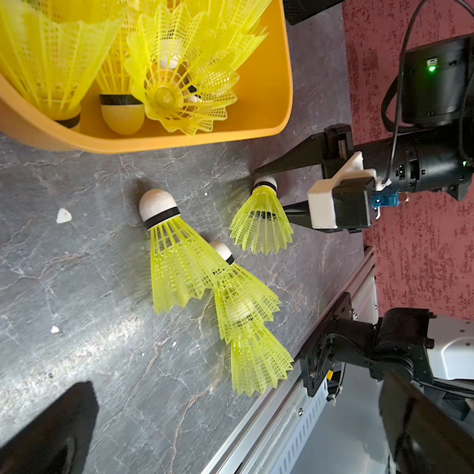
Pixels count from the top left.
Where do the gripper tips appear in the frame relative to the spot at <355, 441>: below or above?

above

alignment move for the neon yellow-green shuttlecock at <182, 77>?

left 4 centimeters; up 8 centimeters

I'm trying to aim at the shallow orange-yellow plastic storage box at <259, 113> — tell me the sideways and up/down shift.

right 2 centimeters; up 5 centimeters

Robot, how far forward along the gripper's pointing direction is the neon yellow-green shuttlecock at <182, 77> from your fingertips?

19 centimeters

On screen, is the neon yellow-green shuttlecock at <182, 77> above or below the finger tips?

above

